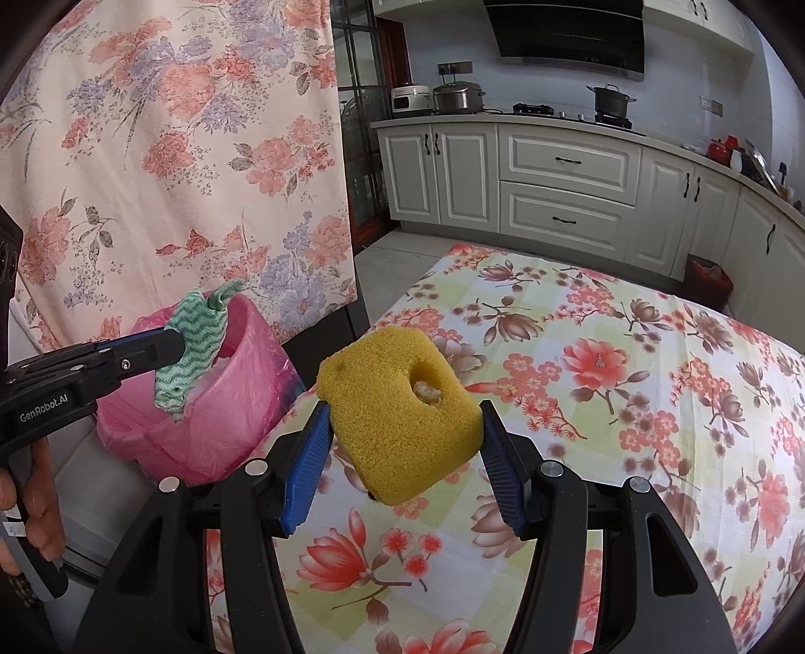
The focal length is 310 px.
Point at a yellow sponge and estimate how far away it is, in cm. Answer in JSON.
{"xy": [403, 443], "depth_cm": 10.3}
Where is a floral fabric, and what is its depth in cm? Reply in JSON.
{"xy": [171, 137], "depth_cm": 28.5}
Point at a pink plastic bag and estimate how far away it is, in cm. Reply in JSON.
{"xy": [247, 396], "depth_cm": 26.0}
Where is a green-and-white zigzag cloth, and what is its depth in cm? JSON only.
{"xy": [199, 319], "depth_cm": 14.0}
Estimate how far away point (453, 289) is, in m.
0.405
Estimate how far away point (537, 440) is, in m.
0.228
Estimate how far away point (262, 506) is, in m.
0.064
